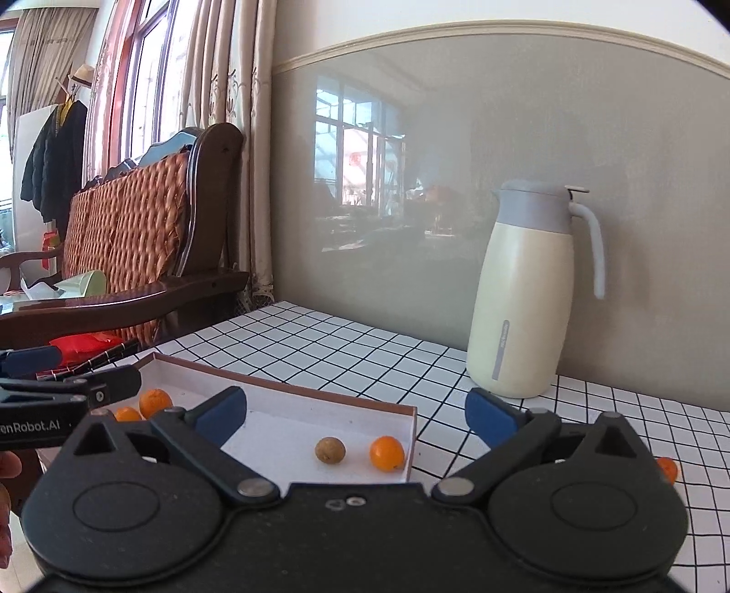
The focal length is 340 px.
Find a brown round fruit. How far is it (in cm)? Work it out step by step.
Location: (330, 449)
Edges: (316, 443), (344, 457)
Span in pixels = sqrt((344 - 316)**2 + (457 - 443)**2) = 31 px
Actual span ~ 2.8 cm
Depth = focal length * actual span / span in pixels = 340 * 2.8 / 31 = 30.7 cm
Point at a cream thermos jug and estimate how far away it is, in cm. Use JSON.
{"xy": [525, 297], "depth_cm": 36.5}
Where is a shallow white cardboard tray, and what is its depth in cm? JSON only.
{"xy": [283, 388], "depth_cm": 34.5}
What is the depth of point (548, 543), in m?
0.04
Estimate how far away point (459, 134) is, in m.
0.48
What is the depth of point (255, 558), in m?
0.04
